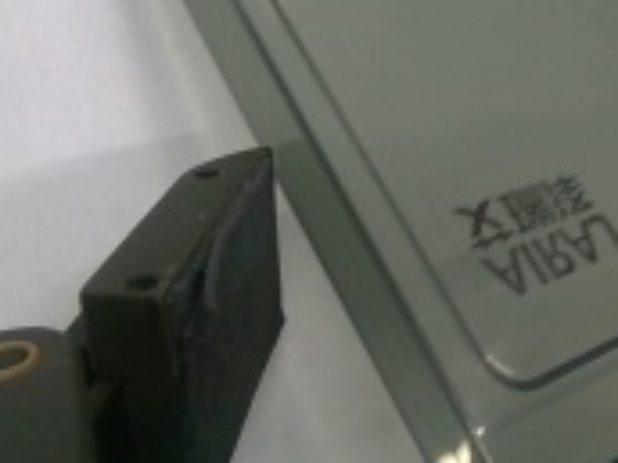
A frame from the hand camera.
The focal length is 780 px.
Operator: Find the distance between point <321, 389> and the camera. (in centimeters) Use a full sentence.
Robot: From the lens, point <321, 389> is about 11.0 cm away.
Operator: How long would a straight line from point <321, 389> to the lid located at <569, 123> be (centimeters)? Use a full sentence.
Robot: Measured point to point, point <321, 389> and the lid located at <569, 123> are 7.2 cm apart.
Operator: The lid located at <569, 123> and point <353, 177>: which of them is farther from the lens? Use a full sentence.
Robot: Looking at the lid located at <569, 123> and point <353, 177>, the one further back is the lid located at <569, 123>.
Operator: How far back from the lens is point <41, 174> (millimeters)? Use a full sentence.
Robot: In this image, the depth of point <41, 174> is roughly 109 mm.
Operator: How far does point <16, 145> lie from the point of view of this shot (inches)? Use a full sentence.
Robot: Point <16, 145> sits 4.3 in from the camera.
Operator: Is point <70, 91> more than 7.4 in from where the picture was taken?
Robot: No.
